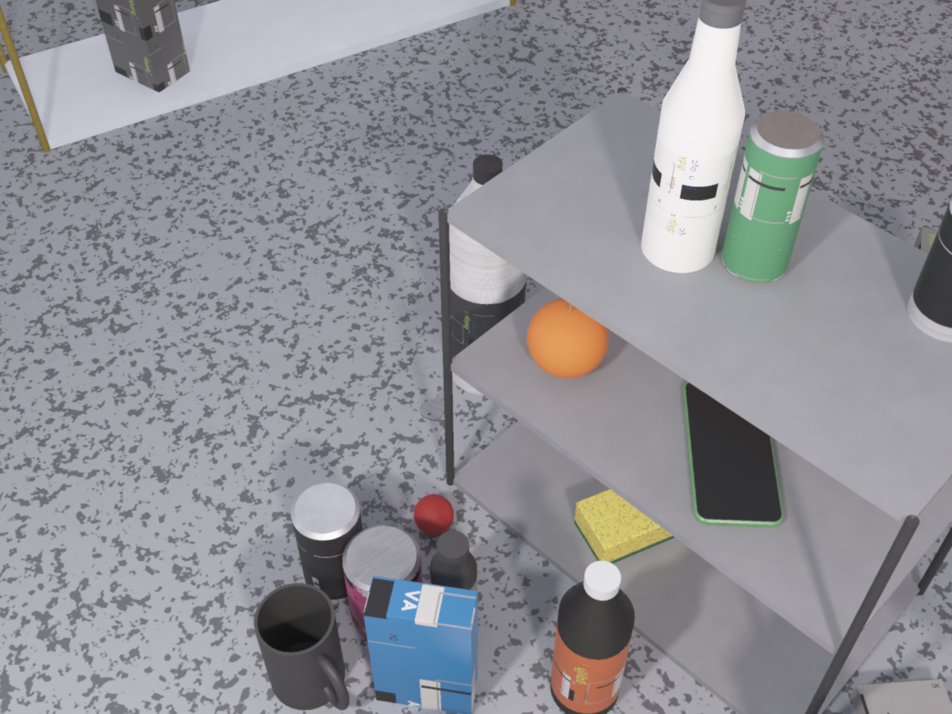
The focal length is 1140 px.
Q: From the camera's point of view, is the bottle @ (592, 642) or the key @ (433, 408) farther away?
A: key
Q: What depth would a depth sensor at the camera report for the ball @ (433, 514), in mm? Number only.
A: 1188
Q: Is the camera closer to the can @ (771, 195) than to the point at (564, 314)? Return a boolean.
A: true
Q: Depth to the point at (296, 160), please. (in mm) Number only.
A: 1628
Q: How far is the key @ (433, 408) located from the ball @ (433, 514), in mm? Number only.
A: 173
Q: Estimate the camera's range to the point at (529, 291). (in mm) Number only.
A: 1457
